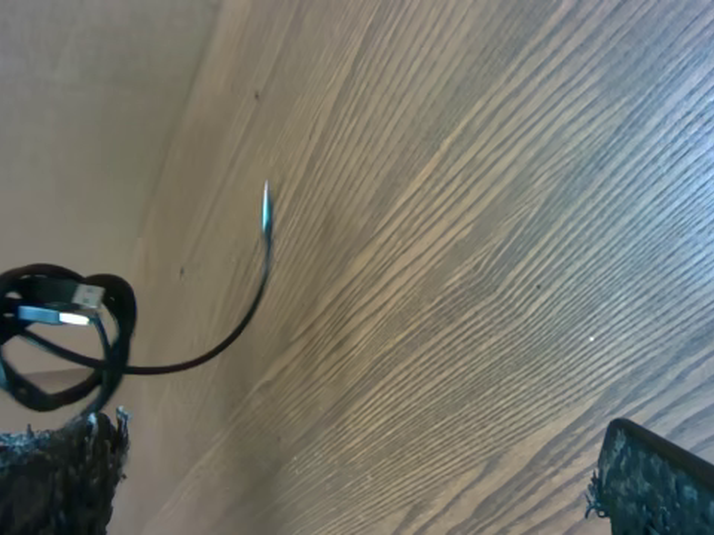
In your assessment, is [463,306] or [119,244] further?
[119,244]

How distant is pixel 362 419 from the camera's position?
1.161ft

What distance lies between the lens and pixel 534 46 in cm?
24.8

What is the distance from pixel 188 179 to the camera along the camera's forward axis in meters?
0.613

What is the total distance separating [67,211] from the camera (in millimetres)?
690

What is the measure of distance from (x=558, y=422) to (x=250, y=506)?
360mm

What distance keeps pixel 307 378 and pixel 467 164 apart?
22.6cm

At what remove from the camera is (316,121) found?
15.71 inches

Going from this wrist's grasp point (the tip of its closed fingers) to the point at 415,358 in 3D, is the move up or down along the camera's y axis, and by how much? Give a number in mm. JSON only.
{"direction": "down", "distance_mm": 25}

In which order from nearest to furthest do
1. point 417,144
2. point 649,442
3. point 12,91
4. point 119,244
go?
point 649,442
point 417,144
point 12,91
point 119,244

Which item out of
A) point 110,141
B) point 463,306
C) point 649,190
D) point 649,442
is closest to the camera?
point 649,442

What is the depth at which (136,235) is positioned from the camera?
77.5 centimetres

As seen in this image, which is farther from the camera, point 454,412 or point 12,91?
point 12,91

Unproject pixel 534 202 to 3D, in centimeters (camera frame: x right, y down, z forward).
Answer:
(9.2, -3.4, 24.8)

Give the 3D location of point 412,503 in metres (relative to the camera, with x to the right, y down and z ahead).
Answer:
(0.037, 0.155, 0.316)

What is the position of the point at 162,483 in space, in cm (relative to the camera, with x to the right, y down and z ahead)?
(-27.3, 30.5, 68.4)

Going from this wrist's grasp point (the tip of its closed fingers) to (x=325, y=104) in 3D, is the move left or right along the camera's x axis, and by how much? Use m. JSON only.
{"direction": "left", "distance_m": 0.027}

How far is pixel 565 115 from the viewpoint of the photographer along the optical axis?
235 millimetres

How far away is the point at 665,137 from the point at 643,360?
3.81 inches

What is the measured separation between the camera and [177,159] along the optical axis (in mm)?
641

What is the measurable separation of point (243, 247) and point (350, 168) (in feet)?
0.596

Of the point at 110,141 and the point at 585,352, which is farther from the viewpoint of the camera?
the point at 110,141

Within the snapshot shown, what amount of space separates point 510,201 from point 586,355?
88mm

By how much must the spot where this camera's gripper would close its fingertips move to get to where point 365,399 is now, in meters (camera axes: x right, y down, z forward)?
(0.004, 0.061, 0.256)

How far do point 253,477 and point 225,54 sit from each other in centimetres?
44.8

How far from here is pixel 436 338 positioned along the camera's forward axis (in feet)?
0.982

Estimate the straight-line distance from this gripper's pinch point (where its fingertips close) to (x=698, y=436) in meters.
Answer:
0.172
